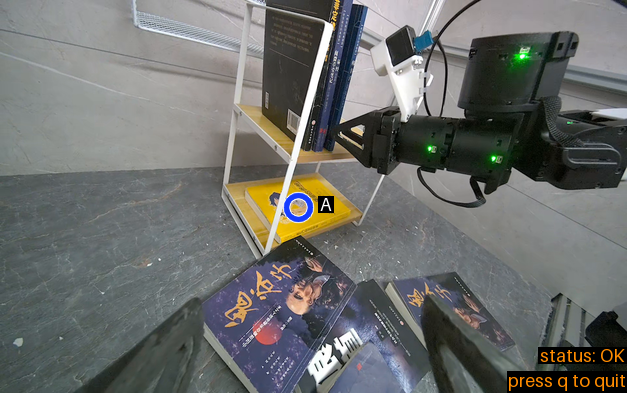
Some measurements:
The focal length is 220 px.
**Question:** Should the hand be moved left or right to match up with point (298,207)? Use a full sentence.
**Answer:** To bring the tool in line with point (298,207), nudge it left.

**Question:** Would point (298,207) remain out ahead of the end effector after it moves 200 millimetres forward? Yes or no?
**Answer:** Yes.

